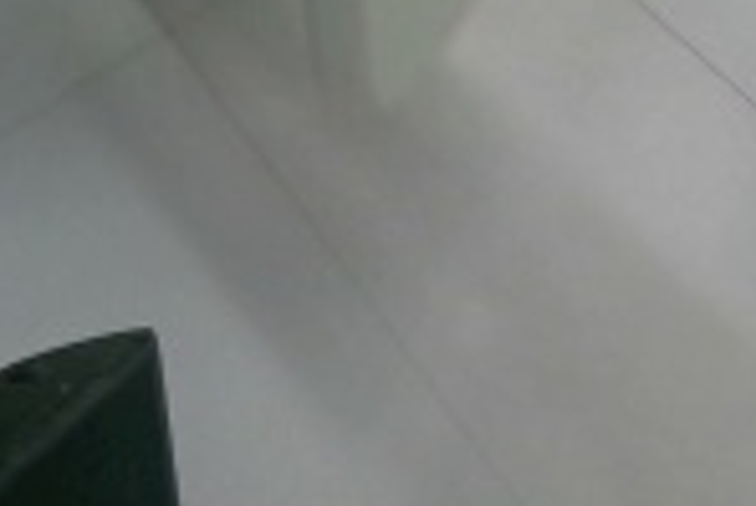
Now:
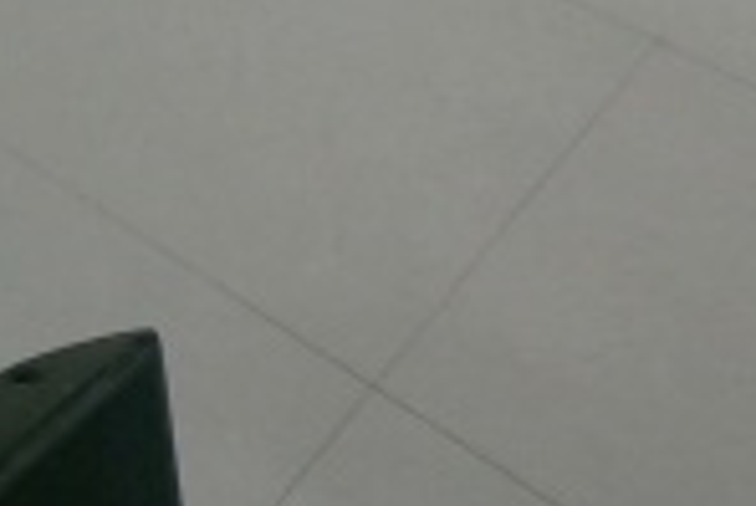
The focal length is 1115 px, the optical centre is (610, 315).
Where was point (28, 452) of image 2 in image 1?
on the gripper
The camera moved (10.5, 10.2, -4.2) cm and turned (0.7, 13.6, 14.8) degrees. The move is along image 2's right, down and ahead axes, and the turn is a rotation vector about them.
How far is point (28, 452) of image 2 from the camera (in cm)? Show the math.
In image 1: it moves with the camera, so can't triangulate
Depth by eye ≈ 7.2 cm
